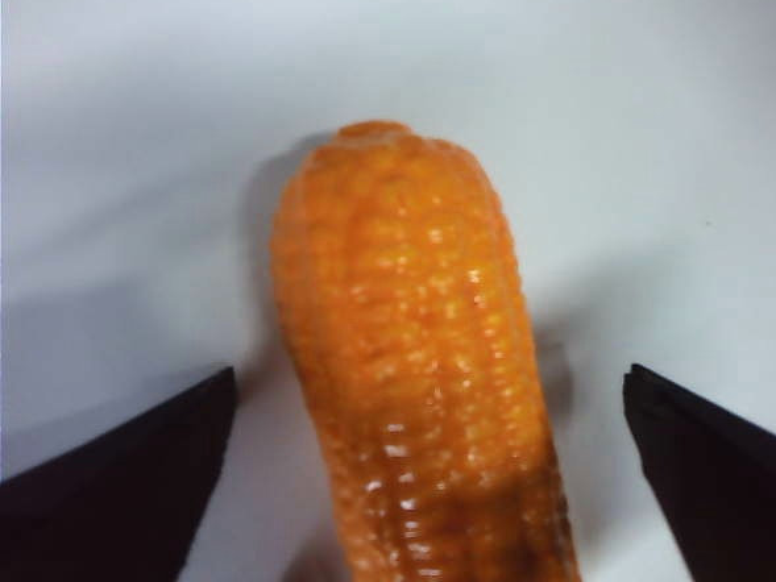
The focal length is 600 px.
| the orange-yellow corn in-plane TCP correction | left 0.002 m and up 0.016 m |
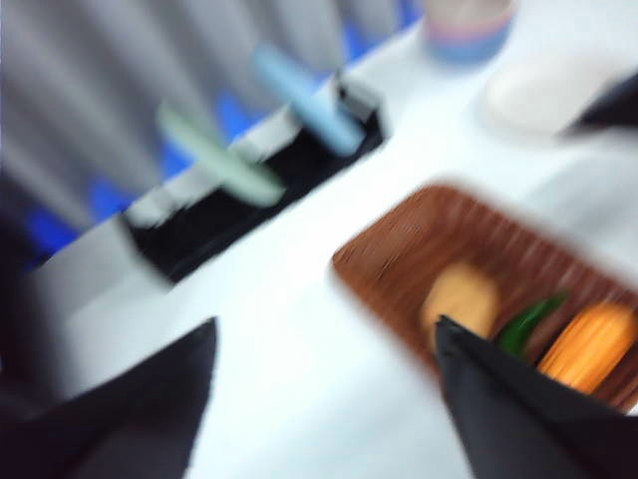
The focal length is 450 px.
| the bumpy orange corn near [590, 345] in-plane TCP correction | right 0.223 m and down 0.146 m |
